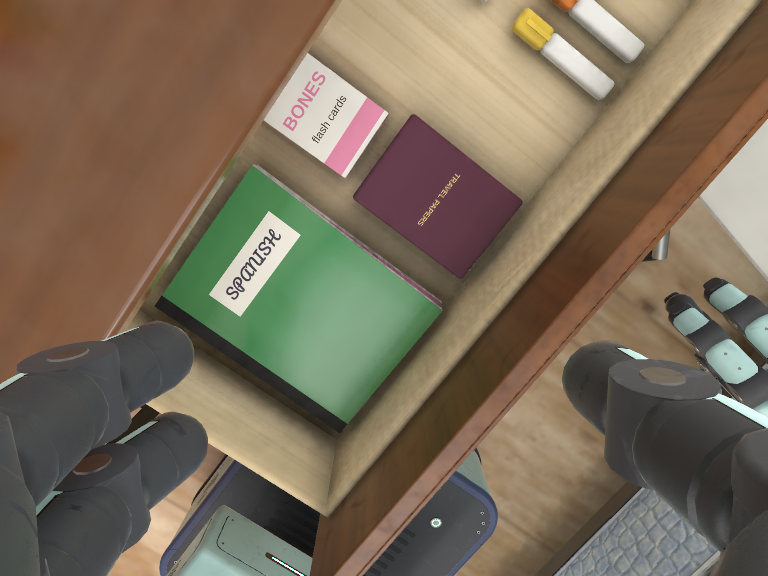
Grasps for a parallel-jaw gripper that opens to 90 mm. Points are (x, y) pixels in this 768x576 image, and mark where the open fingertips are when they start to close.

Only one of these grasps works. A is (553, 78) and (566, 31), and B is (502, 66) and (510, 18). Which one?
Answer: A

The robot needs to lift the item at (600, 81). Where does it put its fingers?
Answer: [[547, 76], [575, 38]]

